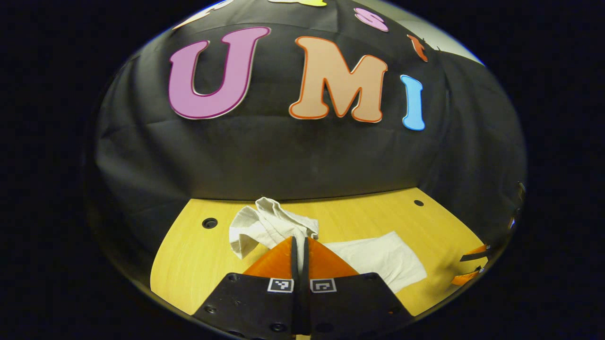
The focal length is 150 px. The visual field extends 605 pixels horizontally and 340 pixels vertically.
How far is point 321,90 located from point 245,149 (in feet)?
0.894

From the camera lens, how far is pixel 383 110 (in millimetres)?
410

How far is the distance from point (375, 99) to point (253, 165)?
446 millimetres

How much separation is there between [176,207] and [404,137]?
3.107 feet

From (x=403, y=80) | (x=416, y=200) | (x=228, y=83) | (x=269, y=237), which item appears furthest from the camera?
(x=416, y=200)

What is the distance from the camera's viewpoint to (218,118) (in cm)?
32.5

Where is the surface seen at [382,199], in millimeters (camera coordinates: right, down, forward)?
(333, 126, 557)

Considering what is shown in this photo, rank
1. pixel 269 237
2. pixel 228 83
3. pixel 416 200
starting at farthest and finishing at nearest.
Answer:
1. pixel 416 200
2. pixel 228 83
3. pixel 269 237

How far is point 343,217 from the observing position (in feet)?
1.497

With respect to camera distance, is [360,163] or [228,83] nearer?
[228,83]

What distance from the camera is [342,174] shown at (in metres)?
0.512

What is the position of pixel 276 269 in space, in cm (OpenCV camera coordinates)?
(-1.7, 7.4, 8.2)

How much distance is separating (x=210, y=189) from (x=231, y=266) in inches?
11.69

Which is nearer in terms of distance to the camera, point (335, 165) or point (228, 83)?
point (228, 83)

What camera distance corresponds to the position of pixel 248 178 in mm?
444

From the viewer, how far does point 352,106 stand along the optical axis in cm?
38.8

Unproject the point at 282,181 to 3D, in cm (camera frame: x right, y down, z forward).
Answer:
(-6.2, 2.8, 47.3)

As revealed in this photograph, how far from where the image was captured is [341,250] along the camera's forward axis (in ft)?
1.047

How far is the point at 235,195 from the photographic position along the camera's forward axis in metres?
0.471

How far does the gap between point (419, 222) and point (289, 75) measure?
0.683 metres

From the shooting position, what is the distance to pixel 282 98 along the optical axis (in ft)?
1.095

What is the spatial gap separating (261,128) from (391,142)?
453 millimetres

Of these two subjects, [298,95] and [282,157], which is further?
[282,157]
